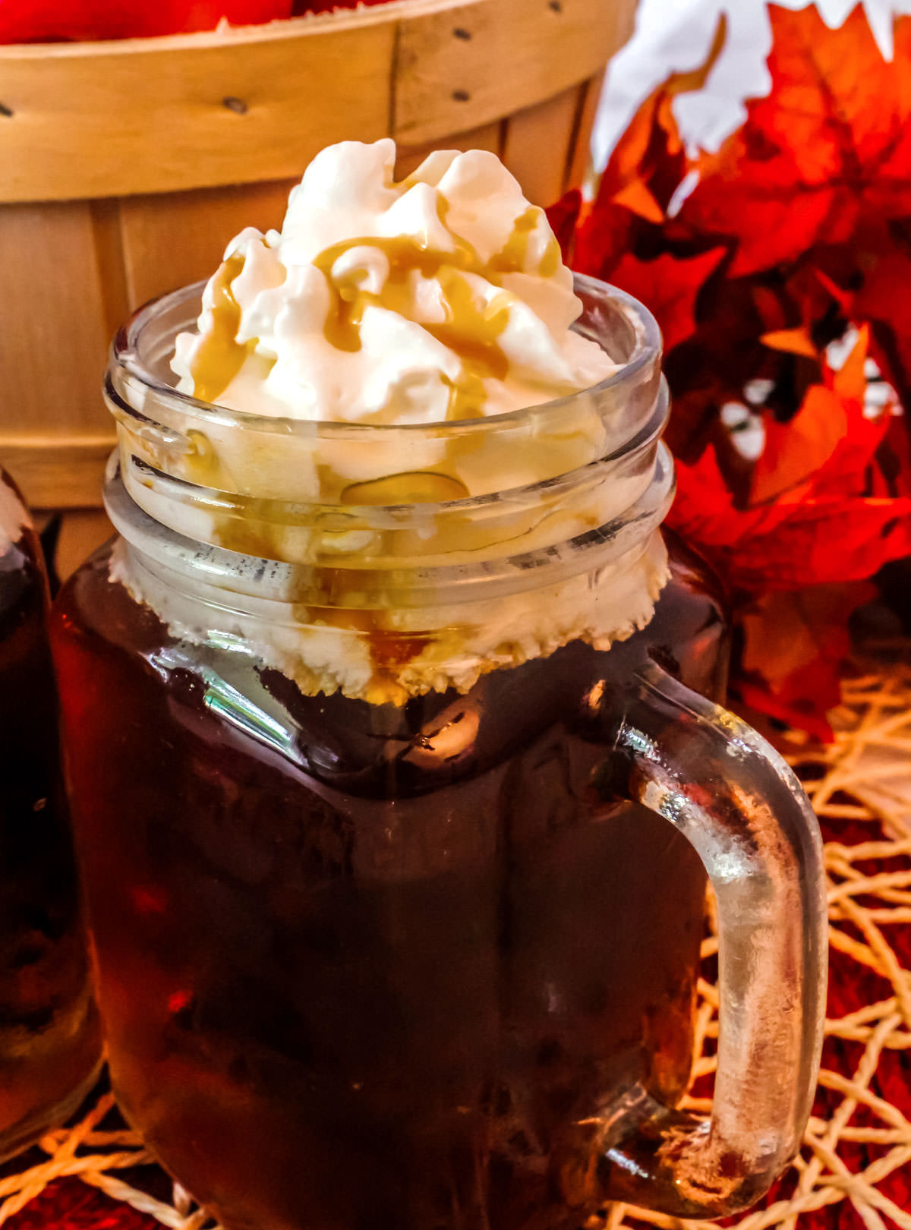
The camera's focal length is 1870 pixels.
Estimate the distance between the camera and the mug handle.
237 millimetres.
How wide is the whipped cream at (394, 440) where the fingers would close on it?
69 millimetres.
How big is the glass rim at (371, 432) along its longest side?
70 millimetres.
